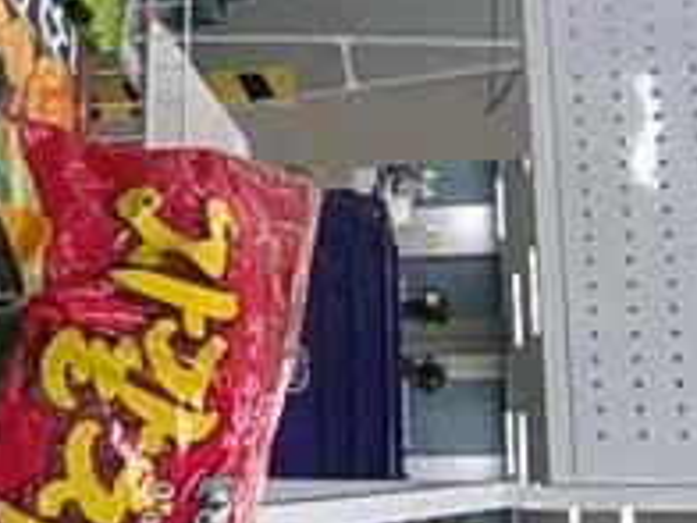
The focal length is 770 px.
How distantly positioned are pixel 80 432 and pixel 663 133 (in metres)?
0.435

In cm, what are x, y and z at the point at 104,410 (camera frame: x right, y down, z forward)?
(-7.3, 4.5, 22.4)

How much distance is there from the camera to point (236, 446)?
23.5 cm

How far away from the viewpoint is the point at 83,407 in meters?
0.224

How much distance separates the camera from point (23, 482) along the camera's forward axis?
21.8cm

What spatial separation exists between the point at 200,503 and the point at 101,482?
0.100ft

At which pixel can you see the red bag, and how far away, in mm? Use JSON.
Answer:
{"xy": [136, 407], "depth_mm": 226}

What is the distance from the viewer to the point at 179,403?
0.749 feet

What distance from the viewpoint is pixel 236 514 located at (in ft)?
0.764

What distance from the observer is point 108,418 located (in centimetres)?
22.4

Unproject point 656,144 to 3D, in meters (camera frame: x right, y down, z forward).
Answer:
(0.198, -0.075, 0.523)

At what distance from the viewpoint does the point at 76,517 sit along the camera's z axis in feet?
0.715

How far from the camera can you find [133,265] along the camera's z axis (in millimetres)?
239
